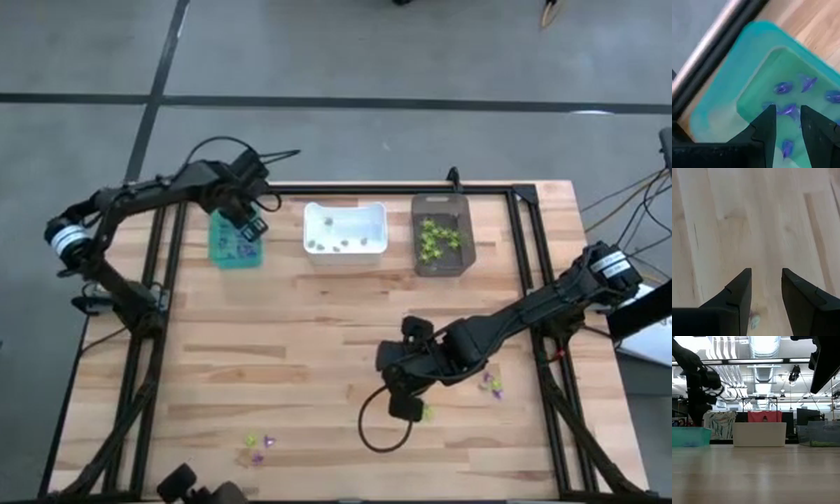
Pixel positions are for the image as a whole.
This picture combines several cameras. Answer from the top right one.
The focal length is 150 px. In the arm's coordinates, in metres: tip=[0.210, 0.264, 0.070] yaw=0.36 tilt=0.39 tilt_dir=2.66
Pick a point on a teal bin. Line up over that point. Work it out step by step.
Teal bin: pixel (717, 112)
Spot straight below the gripper: (800, 97)
Offset right in the picture ≈ -0.115 m
Offset up in the picture ≈ -0.024 m
Picture right, in the arm's axes = (cos(yaw), sin(yaw)) = (cos(0.36), sin(0.36)) = (0.936, 0.352)
Picture up, in the arm's axes = (-sin(yaw), cos(yaw)) = (-0.352, 0.936)
Move = offset right · picture right + offset up · picture up = -0.115 · (0.936, 0.352) + (-0.024) · (-0.352, 0.936) = (-0.099, -0.063) m
Target = tip + move = (0.210, 0.264) + (-0.099, -0.063) = (0.111, 0.201) m
Length of the move = √((-0.099)² + (-0.063)²) = 0.117 m
Lined up already (within 0.02 m)? 0.117 ≥ 0.02, so no
